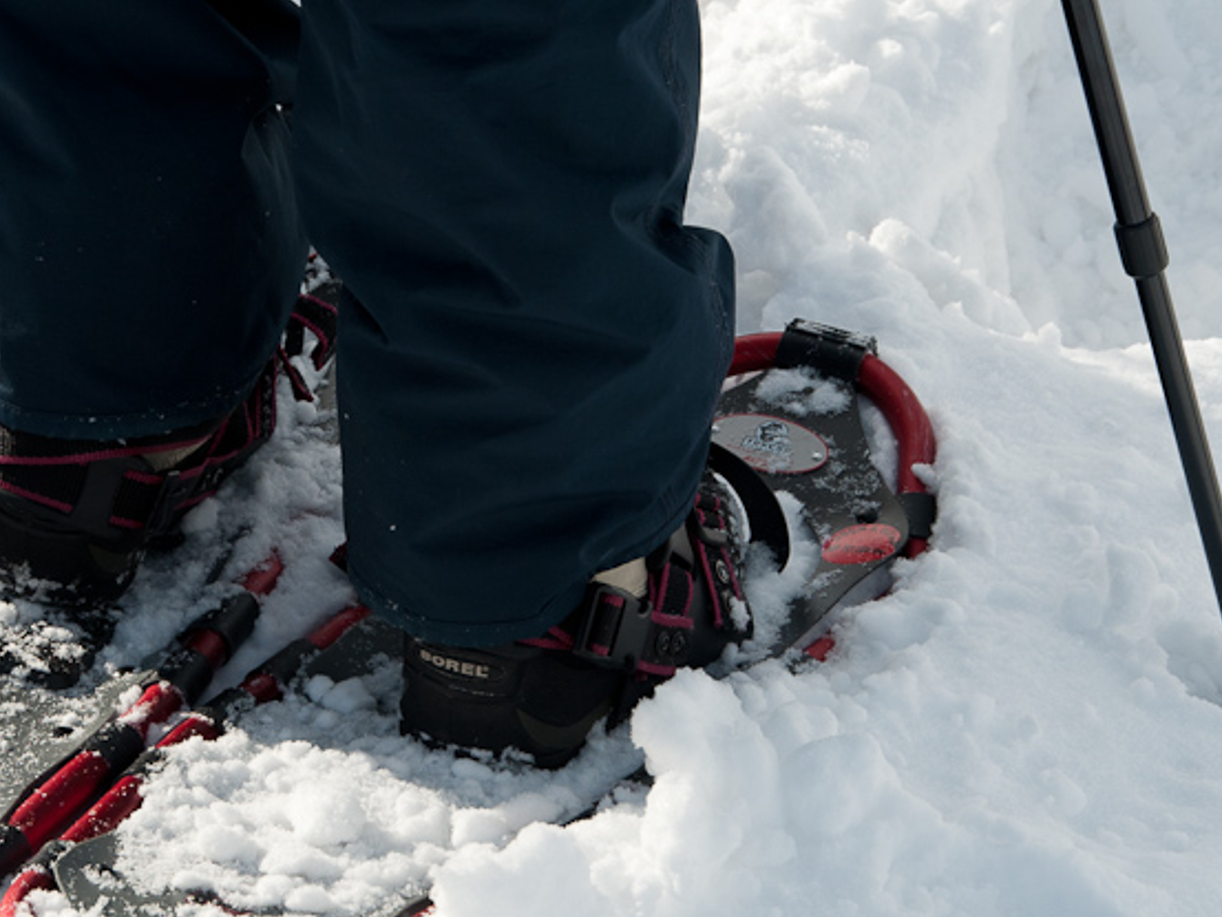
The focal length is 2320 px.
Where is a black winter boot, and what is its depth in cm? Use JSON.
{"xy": [586, 650], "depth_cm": 116.5}
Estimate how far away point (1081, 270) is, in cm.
180.8
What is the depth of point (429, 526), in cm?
111.1
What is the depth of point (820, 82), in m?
1.699
